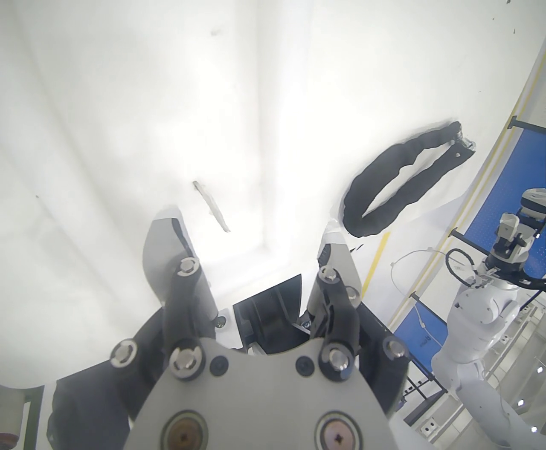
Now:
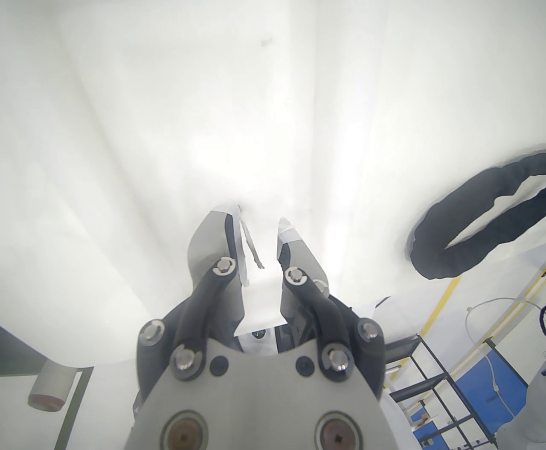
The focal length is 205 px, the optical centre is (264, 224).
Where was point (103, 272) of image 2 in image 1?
[54, 271]
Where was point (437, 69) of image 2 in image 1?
[350, 64]
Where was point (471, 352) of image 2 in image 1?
[402, 305]
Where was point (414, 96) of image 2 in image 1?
[334, 86]
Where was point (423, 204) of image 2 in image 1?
[348, 177]
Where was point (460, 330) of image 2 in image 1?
[390, 288]
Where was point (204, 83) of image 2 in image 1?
[159, 67]
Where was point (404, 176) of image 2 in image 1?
[332, 153]
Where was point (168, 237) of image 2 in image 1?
[128, 222]
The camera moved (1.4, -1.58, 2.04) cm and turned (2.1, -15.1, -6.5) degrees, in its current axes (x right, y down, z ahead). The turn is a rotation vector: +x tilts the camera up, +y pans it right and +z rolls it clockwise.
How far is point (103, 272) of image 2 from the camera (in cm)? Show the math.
In image 1: (54, 271)
Lens distortion: too large to triangulate
Depth ≈ 18.1 cm
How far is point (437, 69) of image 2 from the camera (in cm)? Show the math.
In image 1: (350, 64)
Lens distortion: too large to triangulate
Depth ≈ 13.5 cm
